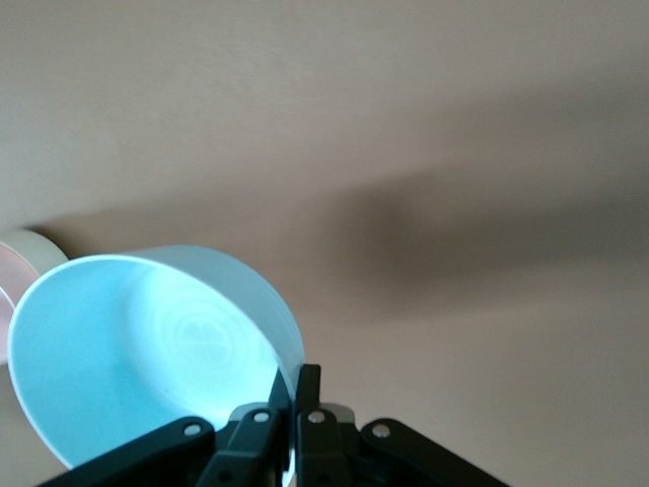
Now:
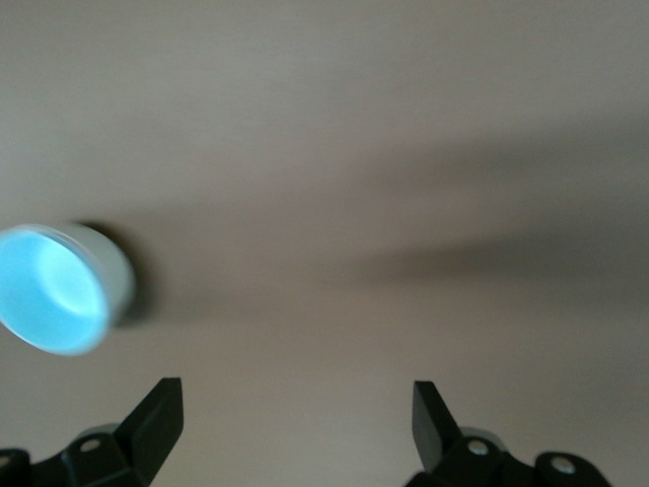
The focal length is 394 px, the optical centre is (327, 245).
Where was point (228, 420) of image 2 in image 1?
hidden
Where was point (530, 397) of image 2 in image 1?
[474, 376]
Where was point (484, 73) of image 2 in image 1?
[365, 37]
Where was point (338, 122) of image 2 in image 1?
[231, 107]
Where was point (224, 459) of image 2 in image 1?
hidden
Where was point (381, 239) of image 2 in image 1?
[295, 224]
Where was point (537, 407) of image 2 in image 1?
[483, 387]
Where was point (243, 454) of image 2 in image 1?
hidden
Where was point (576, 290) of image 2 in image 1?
[504, 263]
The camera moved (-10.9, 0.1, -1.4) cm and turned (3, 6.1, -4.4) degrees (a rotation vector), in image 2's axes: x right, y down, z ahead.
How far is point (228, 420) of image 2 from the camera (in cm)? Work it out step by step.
Match in image 1: hidden, so can't triangulate
Depth by eye ≈ 43.9 cm
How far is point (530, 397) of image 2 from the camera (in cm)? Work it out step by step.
Match in image 1: (474, 376)
Lens distortion: small
With the camera's turn undone = (474, 376) rotated by (-3, -6.1, 4.4) degrees = (419, 404)
Shift in x = 419 − 530 = -111 px
Pixels from centre = 419 − 327 = 92 px
Depth = (focal length × move right − pixels from centre × move ahead) ÷ shift = (394 × (-10.9) − 92 × (-1.4)) ÷ (-111) = (-4294.6 − (-128.8)) ÷ (-111) = -4165.8 ÷ (-111) = 37.5 cm
